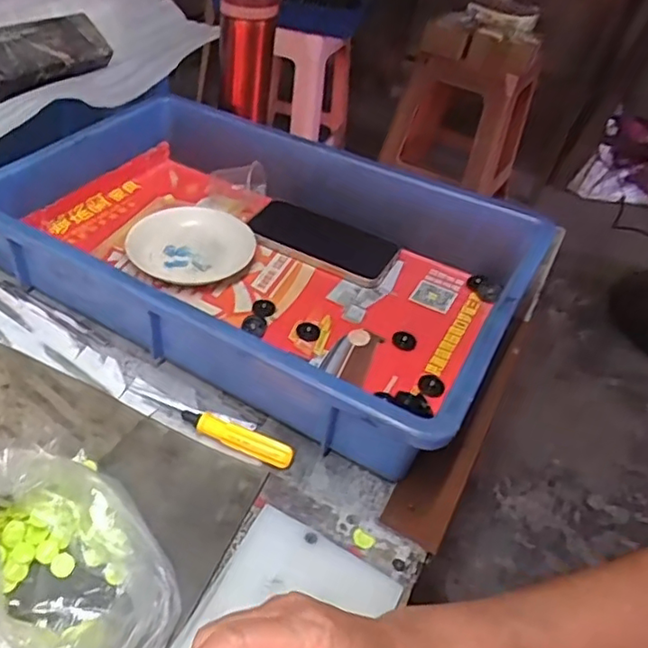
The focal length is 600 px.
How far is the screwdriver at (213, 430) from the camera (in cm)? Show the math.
Opposite edges: (128, 388), (293, 461)
True size parallel to the image plane ≈ 12.9 cm
Size in the image = √((293 - 128)² + (461 - 388)²) = 180 px
Distance = focal length · true size / size in the image = 600 · 12.9 / 180 = 43.0 cm
